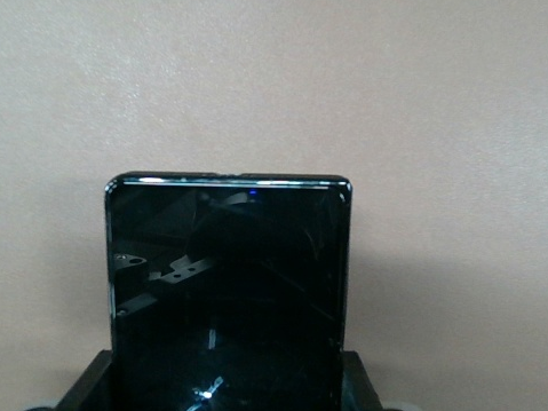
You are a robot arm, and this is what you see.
If you measured straight from the spot at pixel (211,353) to the spot at pixel (81,63) with a ruler, what would you get? (Unit: millimeters) Answer in JSON.
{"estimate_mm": 116}
Could you estimate how far the spot at pixel (156,113) is from the camera? (Unit: millimeters) Answer in JSON.
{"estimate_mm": 168}
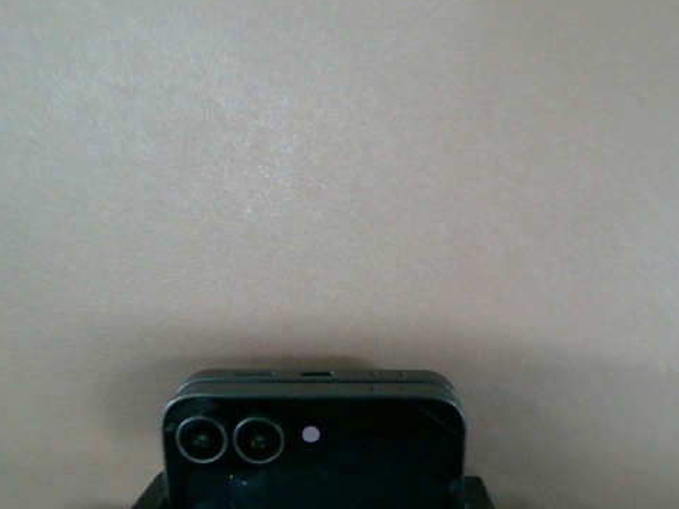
If you measured straight from the spot at pixel (388,100) to the spot at pixel (315,120) with a ruler, what would you get? (Unit: millimeters) Answer in JSON.
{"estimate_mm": 21}
Could you estimate how far the spot at pixel (449,215) is from the camera? (Unit: millimeters) Answer in JSON.
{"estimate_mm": 160}
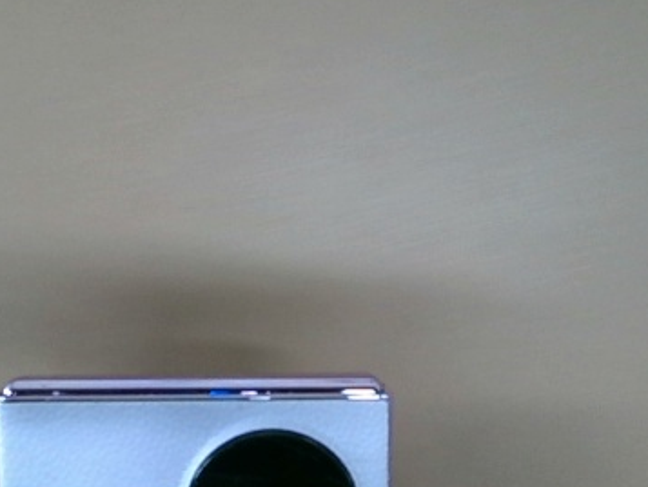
If you measured straight from the spot at pixel (97,458) to the spot at pixel (122,129) with a ruler, what would you get? (Unit: millimeters) Answer in JSON.
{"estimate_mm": 121}
Could you estimate how far the spot at pixel (122,129) is from the camera? (Unit: millimeters) Answer in JSON.
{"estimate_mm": 216}
